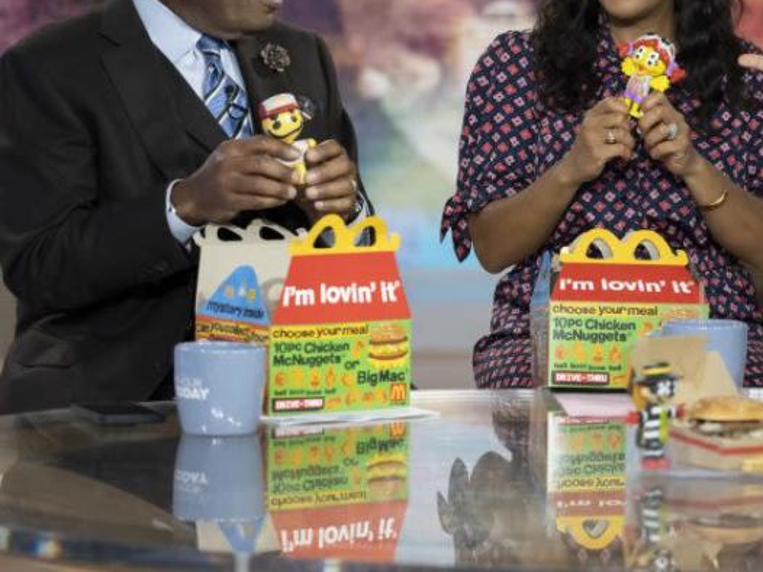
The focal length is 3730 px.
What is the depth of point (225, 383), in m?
4.32
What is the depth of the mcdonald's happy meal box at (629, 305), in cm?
512.9
